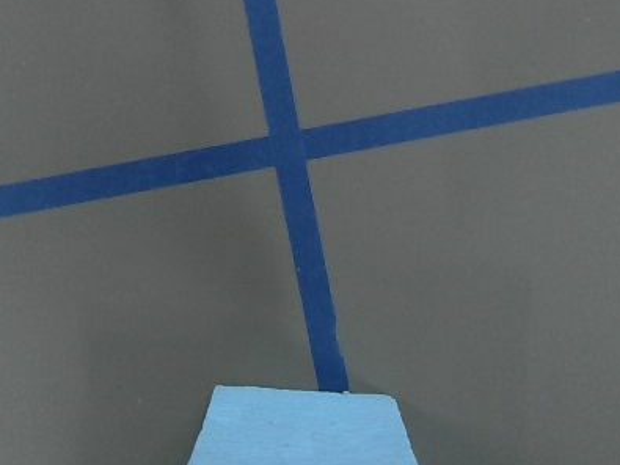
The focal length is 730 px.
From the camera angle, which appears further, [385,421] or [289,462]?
[385,421]

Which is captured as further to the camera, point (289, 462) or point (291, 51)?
point (291, 51)

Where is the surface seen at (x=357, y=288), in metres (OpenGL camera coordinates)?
(0.015, -0.018, -0.238)

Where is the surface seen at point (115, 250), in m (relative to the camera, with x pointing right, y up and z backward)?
(-0.062, -0.006, -0.236)

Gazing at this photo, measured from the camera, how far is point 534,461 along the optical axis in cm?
24.6

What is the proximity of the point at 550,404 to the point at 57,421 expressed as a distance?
16.2cm

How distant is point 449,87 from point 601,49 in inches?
2.00

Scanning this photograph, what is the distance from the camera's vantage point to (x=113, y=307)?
0.238 m

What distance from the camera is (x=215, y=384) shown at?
0.242 meters

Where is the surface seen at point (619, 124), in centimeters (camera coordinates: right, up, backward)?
(10.0, 3.5, -23.2)

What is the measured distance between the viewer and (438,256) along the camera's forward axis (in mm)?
237

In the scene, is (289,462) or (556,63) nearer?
(289,462)

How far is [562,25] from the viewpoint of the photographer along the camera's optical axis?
0.745 feet

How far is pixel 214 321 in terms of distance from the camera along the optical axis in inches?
9.42

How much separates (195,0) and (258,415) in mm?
127

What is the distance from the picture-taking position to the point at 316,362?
0.241 metres

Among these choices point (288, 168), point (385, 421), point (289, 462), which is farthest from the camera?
point (288, 168)

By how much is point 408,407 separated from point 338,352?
30 millimetres

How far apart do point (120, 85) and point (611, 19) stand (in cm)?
15.8

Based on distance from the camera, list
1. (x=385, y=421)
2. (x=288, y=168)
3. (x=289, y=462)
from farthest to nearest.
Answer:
1. (x=288, y=168)
2. (x=385, y=421)
3. (x=289, y=462)

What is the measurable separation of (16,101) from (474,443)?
185 millimetres

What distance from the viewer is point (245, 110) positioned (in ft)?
0.756

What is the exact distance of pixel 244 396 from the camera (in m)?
0.223
